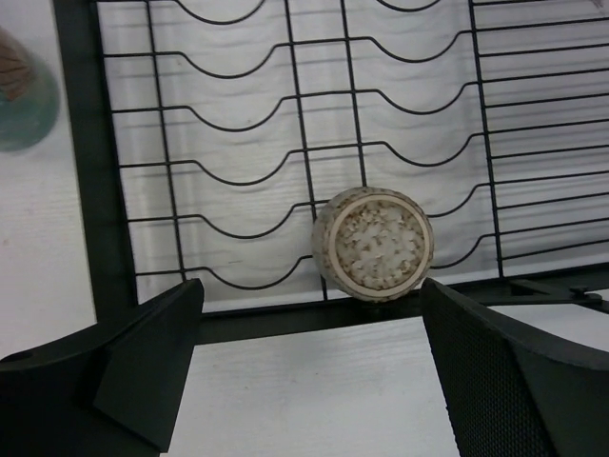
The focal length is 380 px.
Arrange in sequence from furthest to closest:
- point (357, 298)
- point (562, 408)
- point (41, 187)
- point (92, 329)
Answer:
1. point (41, 187)
2. point (357, 298)
3. point (92, 329)
4. point (562, 408)

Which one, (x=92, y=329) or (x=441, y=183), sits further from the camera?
(x=441, y=183)

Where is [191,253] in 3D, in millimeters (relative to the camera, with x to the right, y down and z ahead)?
(-86, 14, 267)

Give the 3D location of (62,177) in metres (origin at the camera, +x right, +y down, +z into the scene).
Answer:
(-0.175, -0.040, 0.260)

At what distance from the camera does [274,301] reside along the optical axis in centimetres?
27.1

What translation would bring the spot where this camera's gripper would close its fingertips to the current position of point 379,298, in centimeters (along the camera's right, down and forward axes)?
(4.0, 1.9, 6.4)

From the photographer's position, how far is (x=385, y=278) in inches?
8.43

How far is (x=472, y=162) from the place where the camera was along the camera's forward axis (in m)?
0.275

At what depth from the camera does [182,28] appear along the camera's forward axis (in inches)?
10.21

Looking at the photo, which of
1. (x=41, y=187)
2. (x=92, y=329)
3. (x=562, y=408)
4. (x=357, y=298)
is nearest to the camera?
(x=562, y=408)

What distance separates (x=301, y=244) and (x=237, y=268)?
0.161 ft

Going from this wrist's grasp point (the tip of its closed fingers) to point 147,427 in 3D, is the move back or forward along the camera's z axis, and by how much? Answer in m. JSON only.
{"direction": "back", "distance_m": 0.050}

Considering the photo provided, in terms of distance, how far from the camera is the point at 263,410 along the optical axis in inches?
10.77

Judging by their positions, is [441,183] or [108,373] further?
[441,183]

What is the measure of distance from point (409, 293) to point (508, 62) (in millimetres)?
181

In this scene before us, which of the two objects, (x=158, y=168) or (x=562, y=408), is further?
(x=158, y=168)

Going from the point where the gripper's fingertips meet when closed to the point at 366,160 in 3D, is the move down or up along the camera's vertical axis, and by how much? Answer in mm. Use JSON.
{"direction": "up", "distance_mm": 72}

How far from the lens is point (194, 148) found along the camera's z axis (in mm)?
266

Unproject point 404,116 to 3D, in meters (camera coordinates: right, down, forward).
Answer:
(0.067, -0.085, 0.271)

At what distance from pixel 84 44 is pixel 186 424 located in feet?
0.851

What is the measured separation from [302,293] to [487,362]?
188mm

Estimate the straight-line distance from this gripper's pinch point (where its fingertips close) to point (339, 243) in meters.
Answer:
0.066

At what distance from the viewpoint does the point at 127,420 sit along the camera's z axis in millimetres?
89

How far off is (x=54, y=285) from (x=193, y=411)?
134 millimetres

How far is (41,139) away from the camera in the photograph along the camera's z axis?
0.839 ft

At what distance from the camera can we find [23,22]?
255 millimetres

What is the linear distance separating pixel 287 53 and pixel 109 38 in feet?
0.407
